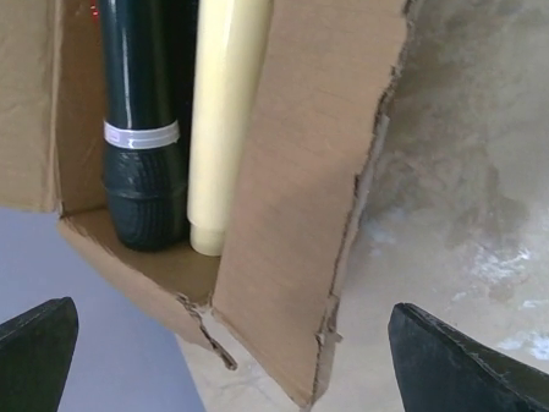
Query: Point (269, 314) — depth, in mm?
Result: ~198 mm.
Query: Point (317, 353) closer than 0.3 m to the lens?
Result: Yes.
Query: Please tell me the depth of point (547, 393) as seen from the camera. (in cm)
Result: ~8.2 cm.
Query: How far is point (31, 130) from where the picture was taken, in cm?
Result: ~28.6 cm.
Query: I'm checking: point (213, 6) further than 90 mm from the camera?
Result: Yes.
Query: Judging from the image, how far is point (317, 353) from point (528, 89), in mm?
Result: ~179 mm.
